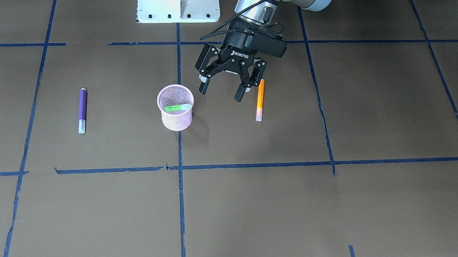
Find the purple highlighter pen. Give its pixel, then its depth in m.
(83, 92), 0.902 m
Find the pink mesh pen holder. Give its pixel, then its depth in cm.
(174, 101), 89.6 cm
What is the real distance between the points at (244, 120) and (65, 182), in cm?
49.3
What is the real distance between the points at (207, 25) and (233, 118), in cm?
33.5
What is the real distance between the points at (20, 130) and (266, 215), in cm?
67.1
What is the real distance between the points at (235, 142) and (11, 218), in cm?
57.3
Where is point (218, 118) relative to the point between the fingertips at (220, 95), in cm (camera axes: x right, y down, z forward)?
0.4, 4.5, 17.7
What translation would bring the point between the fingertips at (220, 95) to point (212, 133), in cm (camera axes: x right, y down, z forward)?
-1.2, 8.6, 16.4
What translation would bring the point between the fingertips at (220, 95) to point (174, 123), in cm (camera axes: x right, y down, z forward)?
-11.1, 5.9, 13.7
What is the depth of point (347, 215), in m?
0.805
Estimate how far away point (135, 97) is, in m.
0.913
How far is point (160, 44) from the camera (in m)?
0.989
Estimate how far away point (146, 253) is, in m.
0.748
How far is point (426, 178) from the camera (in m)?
0.852
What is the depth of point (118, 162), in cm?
83.4
